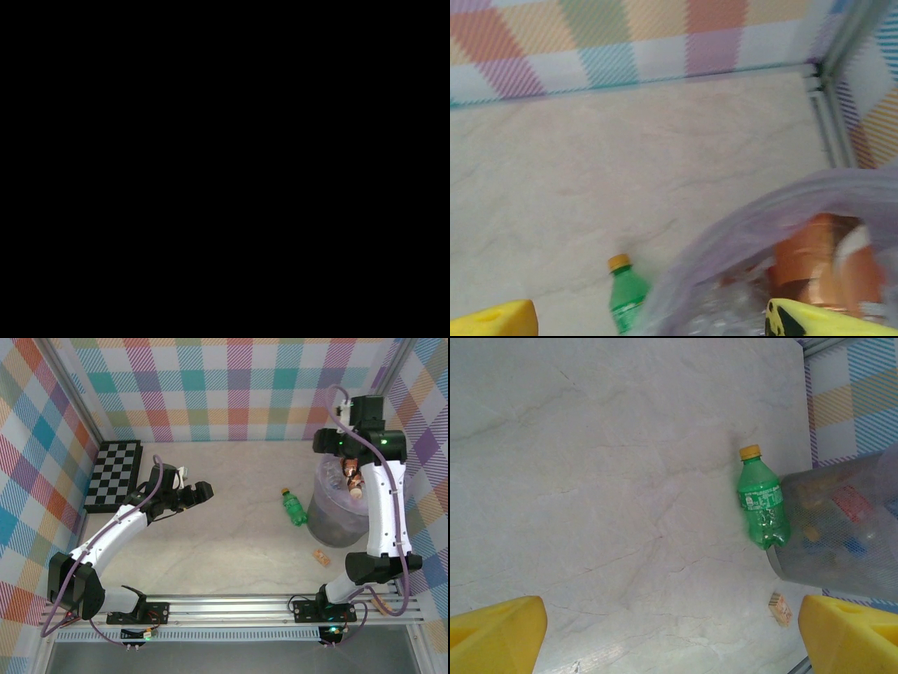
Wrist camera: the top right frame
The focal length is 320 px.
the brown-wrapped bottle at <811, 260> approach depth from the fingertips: 87 millimetres
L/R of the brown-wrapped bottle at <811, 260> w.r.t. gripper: right
